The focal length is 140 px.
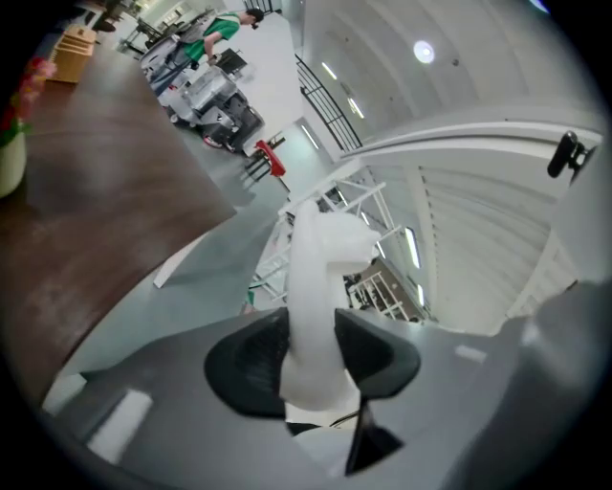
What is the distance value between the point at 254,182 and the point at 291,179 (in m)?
3.057

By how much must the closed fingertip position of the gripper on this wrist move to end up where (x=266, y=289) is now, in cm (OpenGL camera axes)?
(-57.7, -62.7, -172.8)

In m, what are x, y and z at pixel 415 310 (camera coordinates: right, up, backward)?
(3.994, -2.684, -4.345)

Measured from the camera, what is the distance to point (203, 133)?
182.5cm

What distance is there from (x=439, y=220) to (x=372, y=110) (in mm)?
5382

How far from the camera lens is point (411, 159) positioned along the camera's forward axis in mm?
1372

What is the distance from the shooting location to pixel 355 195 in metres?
2.044

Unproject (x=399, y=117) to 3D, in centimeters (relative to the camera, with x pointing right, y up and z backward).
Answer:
(283.0, 381.0, -324.8)

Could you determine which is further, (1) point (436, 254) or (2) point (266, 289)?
(1) point (436, 254)

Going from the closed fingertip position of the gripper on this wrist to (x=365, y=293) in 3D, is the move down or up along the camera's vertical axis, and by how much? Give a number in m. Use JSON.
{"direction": "down", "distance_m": 2.369}

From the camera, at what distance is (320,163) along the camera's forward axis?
555.5cm

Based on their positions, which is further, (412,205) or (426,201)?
(412,205)

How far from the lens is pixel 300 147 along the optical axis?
5155 mm

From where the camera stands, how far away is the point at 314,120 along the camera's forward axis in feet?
13.076

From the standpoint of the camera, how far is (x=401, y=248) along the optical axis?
4.224 m

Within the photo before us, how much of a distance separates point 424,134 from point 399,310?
5692 mm

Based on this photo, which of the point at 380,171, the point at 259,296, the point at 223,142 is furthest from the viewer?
the point at 380,171

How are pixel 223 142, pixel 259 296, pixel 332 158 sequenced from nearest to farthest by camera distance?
pixel 259 296, pixel 223 142, pixel 332 158

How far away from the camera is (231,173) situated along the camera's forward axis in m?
2.279

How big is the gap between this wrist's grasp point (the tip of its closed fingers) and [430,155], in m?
1.792

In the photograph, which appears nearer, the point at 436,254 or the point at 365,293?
the point at 436,254

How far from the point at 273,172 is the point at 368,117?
5306 millimetres

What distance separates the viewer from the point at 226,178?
2.037m

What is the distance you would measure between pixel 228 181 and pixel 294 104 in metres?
2.695

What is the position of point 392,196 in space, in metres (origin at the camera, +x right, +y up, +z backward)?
(1.890, 0.954, -2.920)

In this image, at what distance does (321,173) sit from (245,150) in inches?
136.98

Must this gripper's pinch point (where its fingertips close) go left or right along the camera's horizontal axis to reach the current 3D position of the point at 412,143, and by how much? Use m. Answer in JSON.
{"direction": "right", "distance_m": 1.306}
